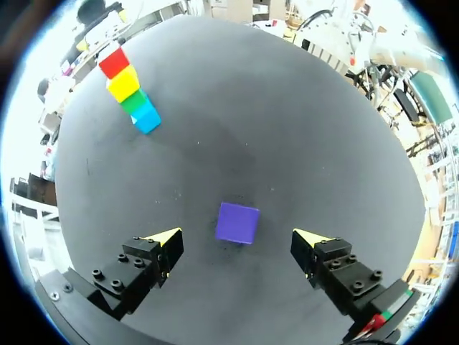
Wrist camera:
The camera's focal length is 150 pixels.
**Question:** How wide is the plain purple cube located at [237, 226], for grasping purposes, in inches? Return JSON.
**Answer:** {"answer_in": 1.2}

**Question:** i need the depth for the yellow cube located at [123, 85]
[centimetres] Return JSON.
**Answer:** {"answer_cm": 10.5}

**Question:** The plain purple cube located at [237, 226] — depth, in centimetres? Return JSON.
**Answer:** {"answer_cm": 11.4}

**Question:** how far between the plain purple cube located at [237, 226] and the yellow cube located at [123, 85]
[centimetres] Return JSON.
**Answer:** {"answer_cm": 18.2}

